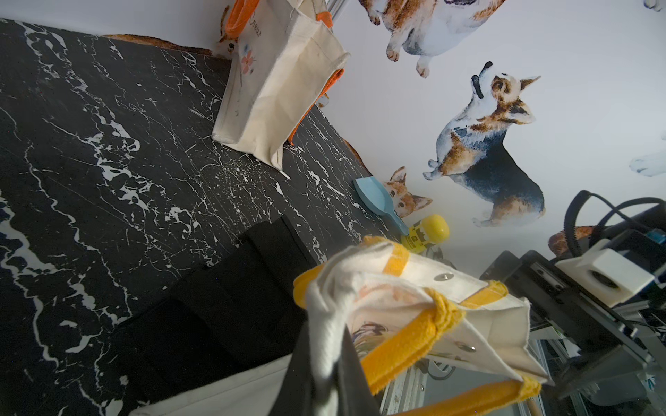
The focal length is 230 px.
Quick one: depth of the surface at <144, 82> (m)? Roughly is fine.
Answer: roughly 0.39 m
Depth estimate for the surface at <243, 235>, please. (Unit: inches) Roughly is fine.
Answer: roughly 14 in
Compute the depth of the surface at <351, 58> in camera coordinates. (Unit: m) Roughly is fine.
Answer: roughly 0.75 m
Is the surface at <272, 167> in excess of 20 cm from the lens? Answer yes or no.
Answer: yes
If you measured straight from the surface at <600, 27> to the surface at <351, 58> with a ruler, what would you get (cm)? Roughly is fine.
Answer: roughly 57 cm
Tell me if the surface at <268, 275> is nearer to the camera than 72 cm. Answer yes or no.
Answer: yes
